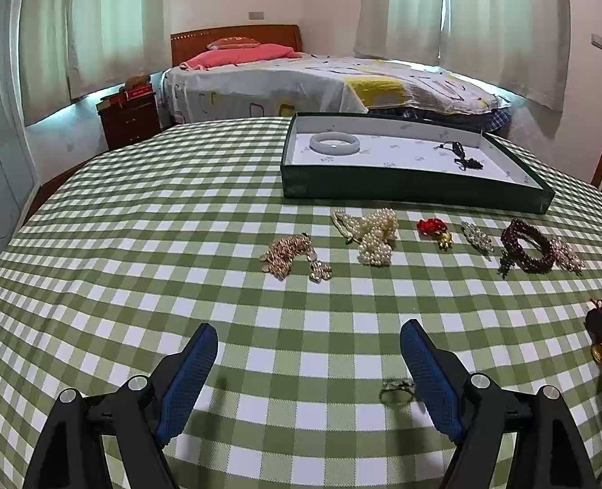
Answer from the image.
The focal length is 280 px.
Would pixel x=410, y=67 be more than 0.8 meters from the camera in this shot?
yes
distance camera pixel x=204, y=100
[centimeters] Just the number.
121.4
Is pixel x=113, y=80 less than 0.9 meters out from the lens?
no
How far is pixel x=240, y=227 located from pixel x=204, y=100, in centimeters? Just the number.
130.3
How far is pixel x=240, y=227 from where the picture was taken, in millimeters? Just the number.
229
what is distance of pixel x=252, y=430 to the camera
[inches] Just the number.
4.2
